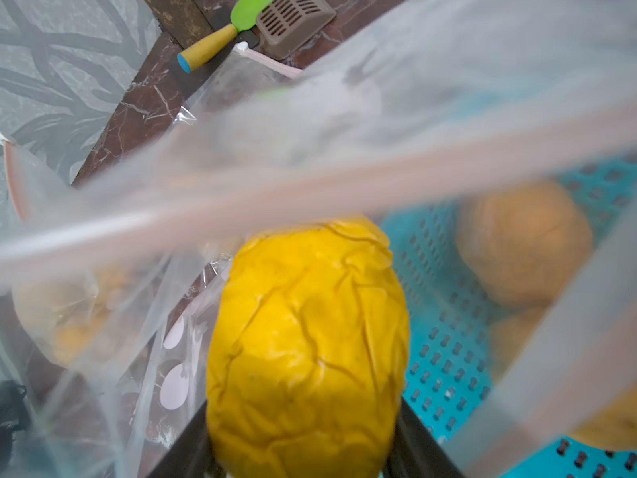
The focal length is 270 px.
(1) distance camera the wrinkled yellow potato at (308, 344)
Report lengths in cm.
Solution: It's 6.3 cm away.
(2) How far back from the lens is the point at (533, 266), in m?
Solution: It's 0.154 m away.
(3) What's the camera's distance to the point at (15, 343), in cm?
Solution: That's 40.2 cm.
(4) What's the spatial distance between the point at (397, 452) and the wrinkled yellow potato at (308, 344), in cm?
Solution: roughly 4.1 cm
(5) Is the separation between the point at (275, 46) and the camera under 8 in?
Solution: nope
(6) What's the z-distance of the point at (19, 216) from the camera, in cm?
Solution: 23.1 cm, roughly.
